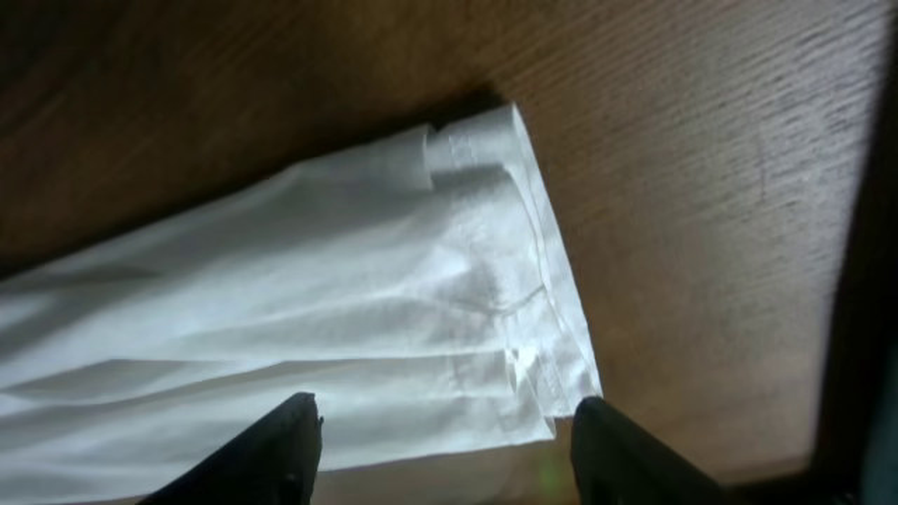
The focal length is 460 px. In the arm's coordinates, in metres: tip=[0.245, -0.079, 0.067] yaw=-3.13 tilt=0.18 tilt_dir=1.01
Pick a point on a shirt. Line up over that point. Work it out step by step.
Shirt: at (352, 296)
Where the gripper would land: (463, 261)
Offset right in the image: about -0.037 m
Offset up in the image: about -0.018 m
Image right, in the arm's axes = (cos(yaw), sin(yaw)) = (cos(-3.13), sin(-3.13)) = (-1.000, -0.012)
Image up, in the arm's axes = (-sin(yaw), cos(yaw)) = (0.012, -1.000)
Move = offset right * image right + offset up * image up = -0.037 * (-1.000, -0.012) + (-0.018) * (0.012, -1.000) = (0.037, 0.018) m
Goal = tip + move = (0.245, -0.079) + (0.037, 0.018) = (0.282, -0.061) m
Distance to move = sqrt(0.037^2 + 0.018^2) = 0.041 m
Already lined up (within 0.02 m)? 0.041 >= 0.02, so no
